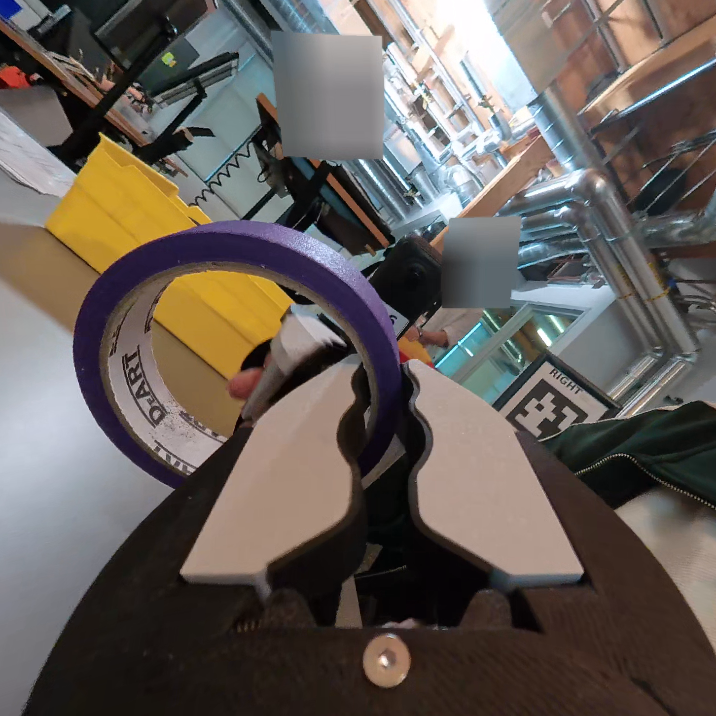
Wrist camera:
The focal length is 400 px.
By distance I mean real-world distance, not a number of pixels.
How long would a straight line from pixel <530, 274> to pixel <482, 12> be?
2.65 m
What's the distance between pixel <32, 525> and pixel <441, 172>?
4.93 m
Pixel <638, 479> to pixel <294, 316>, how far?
0.35 m
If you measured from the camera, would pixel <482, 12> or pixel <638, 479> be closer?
Pixel <638, 479>
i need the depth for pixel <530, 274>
4.42 m
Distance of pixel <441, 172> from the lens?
4.50 m
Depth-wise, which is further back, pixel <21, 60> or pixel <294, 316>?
Pixel <21, 60>
